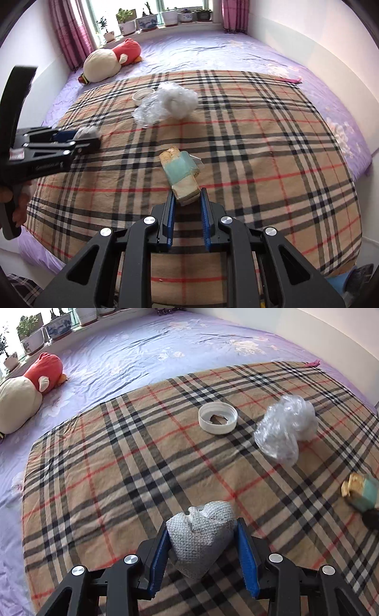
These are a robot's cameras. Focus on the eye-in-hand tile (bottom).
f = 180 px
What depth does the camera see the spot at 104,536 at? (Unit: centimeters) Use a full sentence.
The depth of the spot at 104,536 is 12.2cm.

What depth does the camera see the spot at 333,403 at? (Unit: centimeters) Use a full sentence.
The depth of the spot at 333,403 is 21.3cm.

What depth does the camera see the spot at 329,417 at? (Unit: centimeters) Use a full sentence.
The depth of the spot at 329,417 is 19.2cm.

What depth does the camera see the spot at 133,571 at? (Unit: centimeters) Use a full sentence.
The depth of the spot at 133,571 is 6.7cm.

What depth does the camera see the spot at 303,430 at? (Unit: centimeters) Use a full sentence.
The depth of the spot at 303,430 is 14.1cm.

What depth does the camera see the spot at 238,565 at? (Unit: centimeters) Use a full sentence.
The depth of the spot at 238,565 is 10.5cm.

